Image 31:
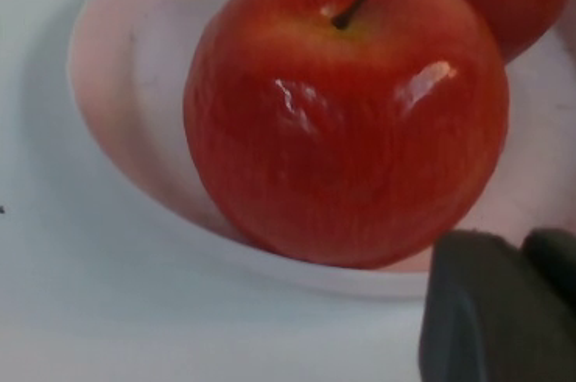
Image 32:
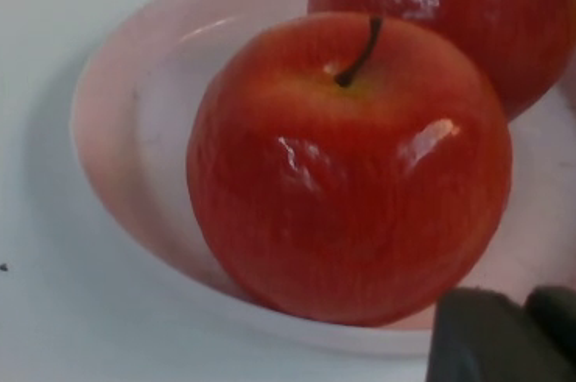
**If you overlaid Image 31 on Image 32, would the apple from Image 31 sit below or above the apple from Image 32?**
above

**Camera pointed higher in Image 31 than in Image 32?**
no

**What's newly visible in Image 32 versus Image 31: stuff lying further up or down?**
up

